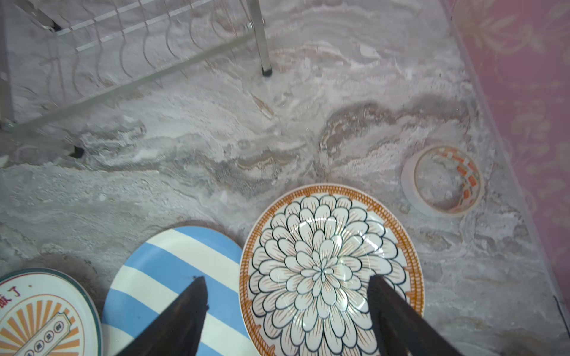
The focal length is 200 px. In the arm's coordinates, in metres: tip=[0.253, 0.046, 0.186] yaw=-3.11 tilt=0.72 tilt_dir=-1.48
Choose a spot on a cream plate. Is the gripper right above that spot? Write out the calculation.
Cream plate: pixel (327, 238)
Where the gripper would land: (291, 249)
Gap right in the picture ≈ 0.048 m
Gap up in the picture ≈ 0.013 m
Picture right, in the arm's axes = (cos(yaw), sin(yaw)) = (cos(-3.11), sin(-3.11)) = (-1.000, -0.032)
Picture up, in the arm's axes = (-sin(yaw), cos(yaw)) = (0.032, -1.000)
Move = gap right × picture right + gap up × picture up = 0.048 × (-1.000, -0.032) + 0.013 × (0.032, -1.000) = (-0.048, -0.015) m
New position = tip + move = (0.253, 0.046) + (-0.048, -0.015) = (0.205, 0.031) m
Distance to move = √((-0.048)² + (-0.015)²) = 0.050 m
Lined up (within 0.02 m)? 0.050 ≥ 0.02, so no
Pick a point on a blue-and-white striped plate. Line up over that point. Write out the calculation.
Blue-and-white striped plate: pixel (187, 252)
Where the gripper would land: (291, 249)
Gap right in the picture ≈ -0.138 m
Gap up in the picture ≈ -0.004 m
Picture right, in the arm's axes = (cos(yaw), sin(yaw)) = (cos(-3.11), sin(-3.11)) = (-1.000, -0.032)
Picture up, in the arm's axes = (-sin(yaw), cos(yaw)) = (0.032, -1.000)
Move = gap right × picture right + gap up × picture up = -0.138 × (-1.000, -0.032) + (-0.004) × (0.032, -1.000) = (0.138, 0.008) m
New position = tip + move = (0.253, 0.046) + (0.138, 0.008) = (0.391, 0.054) m
Distance to move = √(0.138² + 0.008²) = 0.138 m
Lined up before moving (within 0.02 m)? 0.138 ≥ 0.02, so no
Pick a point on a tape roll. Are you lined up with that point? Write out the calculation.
Tape roll: pixel (442, 153)
Where the gripper would land: (291, 249)
Gap right in the picture ≈ 0.205 m
Gap up in the picture ≈ 0.115 m
Picture right, in the arm's axes = (cos(yaw), sin(yaw)) = (cos(-3.11), sin(-3.11)) = (-1.000, -0.032)
Picture up, in the arm's axes = (-sin(yaw), cos(yaw)) = (0.032, -1.000)
Move = gap right × picture right + gap up × picture up = 0.205 × (-1.000, -0.032) + 0.115 × (0.032, -1.000) = (-0.201, -0.122) m
New position = tip + move = (0.253, 0.046) + (-0.201, -0.122) = (0.052, -0.076) m
Distance to move = √((-0.201)² + (-0.122)²) = 0.235 m
Lined up (within 0.02 m)? 0.235 ≥ 0.02, so no
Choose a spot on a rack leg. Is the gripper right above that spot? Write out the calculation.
Rack leg: pixel (258, 27)
Where the gripper would land: (291, 249)
Gap right in the picture ≈ -0.035 m
Gap up in the picture ≈ 0.245 m
Picture right, in the arm's axes = (cos(yaw), sin(yaw)) = (cos(-3.11), sin(-3.11)) = (-1.000, -0.032)
Picture up, in the arm's axes = (-sin(yaw), cos(yaw)) = (0.032, -1.000)
Move = gap right × picture right + gap up × picture up = -0.035 × (-1.000, -0.032) + 0.245 × (0.032, -1.000) = (0.043, -0.244) m
New position = tip + move = (0.253, 0.046) + (0.043, -0.244) = (0.296, -0.198) m
Distance to move = √(0.043² + (-0.244)²) = 0.248 m
Lined up (within 0.02 m)? 0.248 ≥ 0.02, so no
